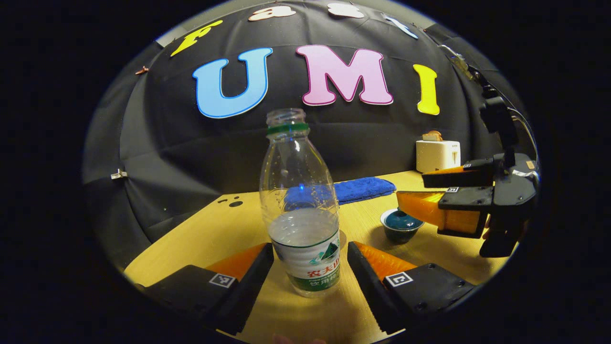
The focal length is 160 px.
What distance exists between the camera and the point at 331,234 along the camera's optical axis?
0.369 feet

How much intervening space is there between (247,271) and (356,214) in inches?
12.70

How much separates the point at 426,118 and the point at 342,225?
0.70m

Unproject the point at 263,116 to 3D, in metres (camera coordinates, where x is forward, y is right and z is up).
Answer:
(0.485, -0.157, 0.230)

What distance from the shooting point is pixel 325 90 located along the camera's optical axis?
465mm

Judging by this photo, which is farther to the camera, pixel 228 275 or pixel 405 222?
pixel 405 222

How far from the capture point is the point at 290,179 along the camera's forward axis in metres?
0.10

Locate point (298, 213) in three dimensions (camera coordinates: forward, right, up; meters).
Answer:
(0.107, -0.007, -0.031)

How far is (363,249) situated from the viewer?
0.12 meters

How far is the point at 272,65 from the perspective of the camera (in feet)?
1.33

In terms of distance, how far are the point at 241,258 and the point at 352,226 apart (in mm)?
257

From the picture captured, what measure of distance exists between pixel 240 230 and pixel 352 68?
71.6 cm

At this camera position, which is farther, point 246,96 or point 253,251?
point 246,96

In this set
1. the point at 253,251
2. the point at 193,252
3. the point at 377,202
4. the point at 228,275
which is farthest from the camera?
the point at 377,202

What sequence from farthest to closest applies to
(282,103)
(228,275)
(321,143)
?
(321,143)
(282,103)
(228,275)

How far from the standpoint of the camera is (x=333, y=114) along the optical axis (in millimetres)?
513

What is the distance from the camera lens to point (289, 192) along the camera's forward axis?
0.345ft

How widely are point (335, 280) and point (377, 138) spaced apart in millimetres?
585

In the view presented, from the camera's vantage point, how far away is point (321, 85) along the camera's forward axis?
457mm

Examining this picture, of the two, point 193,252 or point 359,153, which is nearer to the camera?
point 193,252

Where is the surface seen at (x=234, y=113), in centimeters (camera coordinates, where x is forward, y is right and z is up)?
(45.4, -25.9, 24.3)

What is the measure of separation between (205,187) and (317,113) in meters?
0.57

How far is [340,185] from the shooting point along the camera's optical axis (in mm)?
533
